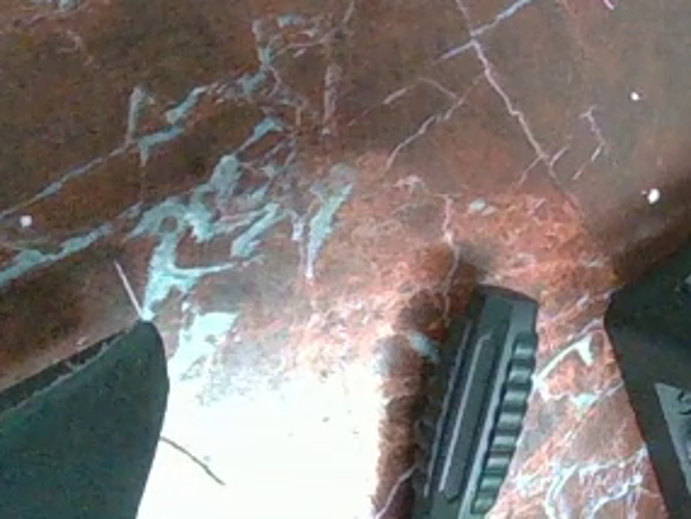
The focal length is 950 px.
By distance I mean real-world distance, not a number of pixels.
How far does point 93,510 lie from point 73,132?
0.204 ft

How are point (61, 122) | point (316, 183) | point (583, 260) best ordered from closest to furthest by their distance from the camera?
point (61, 122) < point (316, 183) < point (583, 260)

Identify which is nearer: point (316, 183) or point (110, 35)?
point (110, 35)

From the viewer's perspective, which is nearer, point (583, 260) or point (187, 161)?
point (187, 161)

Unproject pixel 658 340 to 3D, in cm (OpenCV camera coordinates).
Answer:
(6.9, 1.8, 20.4)

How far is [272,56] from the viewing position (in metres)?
0.171

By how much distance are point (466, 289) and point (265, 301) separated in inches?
1.78

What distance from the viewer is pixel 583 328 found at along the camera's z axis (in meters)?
0.217

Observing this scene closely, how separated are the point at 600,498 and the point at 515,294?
0.229ft

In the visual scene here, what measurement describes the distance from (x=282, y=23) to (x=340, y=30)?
12 mm

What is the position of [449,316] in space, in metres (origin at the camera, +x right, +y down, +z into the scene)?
(0.022, 0.012, 0.199)

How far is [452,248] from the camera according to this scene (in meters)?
0.197

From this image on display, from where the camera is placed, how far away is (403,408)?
0.649 ft

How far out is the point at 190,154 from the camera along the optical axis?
0.168 meters

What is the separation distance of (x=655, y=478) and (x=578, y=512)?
2.6 centimetres

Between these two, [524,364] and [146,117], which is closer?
[146,117]

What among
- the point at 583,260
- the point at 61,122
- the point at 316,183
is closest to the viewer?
the point at 61,122

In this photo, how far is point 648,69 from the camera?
0.213m

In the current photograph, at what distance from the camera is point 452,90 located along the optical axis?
0.623 ft

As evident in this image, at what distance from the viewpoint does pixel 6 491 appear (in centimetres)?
10.5

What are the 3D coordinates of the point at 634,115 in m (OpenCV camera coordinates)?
(0.067, -0.033, 0.213)

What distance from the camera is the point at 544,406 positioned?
8.48 inches
